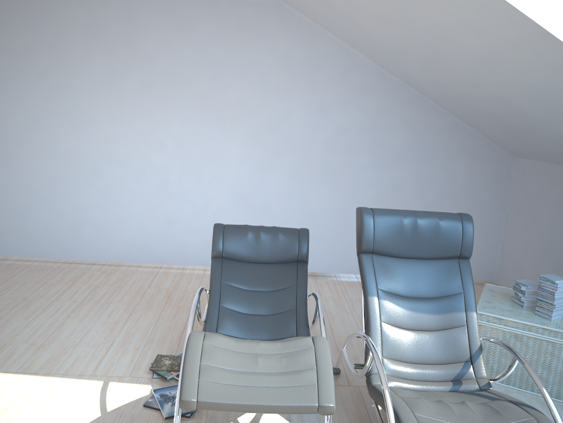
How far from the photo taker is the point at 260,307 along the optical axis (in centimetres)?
333

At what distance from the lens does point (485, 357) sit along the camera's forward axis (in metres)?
3.54

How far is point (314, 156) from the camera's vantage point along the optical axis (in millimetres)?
5349

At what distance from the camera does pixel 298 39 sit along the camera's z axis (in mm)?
5096

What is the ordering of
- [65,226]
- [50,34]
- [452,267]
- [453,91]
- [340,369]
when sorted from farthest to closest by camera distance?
[65,226] > [50,34] > [453,91] > [340,369] > [452,267]

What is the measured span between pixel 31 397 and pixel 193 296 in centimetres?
193

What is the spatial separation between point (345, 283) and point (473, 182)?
72.1 inches

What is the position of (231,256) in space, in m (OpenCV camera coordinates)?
(-0.37, 0.33, 3.61)

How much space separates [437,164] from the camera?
5.42m

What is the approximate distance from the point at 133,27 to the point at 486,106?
353cm

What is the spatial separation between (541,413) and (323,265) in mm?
3457

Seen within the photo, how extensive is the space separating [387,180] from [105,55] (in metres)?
3.28

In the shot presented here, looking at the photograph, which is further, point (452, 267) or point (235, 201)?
point (235, 201)

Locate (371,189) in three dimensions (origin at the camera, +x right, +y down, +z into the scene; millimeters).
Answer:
(1005, -243, 5450)

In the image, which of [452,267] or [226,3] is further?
[226,3]

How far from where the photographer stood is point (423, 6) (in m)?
3.00

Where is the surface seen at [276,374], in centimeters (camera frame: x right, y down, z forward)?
(-2, 72, 215)

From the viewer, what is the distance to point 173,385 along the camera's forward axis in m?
3.17

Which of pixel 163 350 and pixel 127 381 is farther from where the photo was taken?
pixel 163 350

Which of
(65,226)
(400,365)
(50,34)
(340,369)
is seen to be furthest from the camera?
(65,226)

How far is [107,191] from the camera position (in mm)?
5334

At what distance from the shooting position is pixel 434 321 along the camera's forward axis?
2.92 meters

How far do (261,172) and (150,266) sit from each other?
1.65 meters
